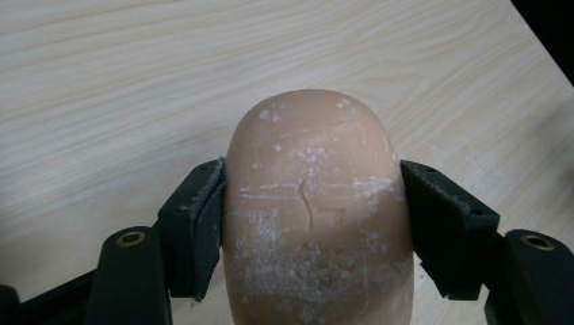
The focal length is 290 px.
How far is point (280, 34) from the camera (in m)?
0.23
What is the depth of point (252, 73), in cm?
21.1
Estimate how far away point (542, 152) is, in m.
0.29
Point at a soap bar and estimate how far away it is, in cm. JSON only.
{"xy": [317, 247], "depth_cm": 7.4}
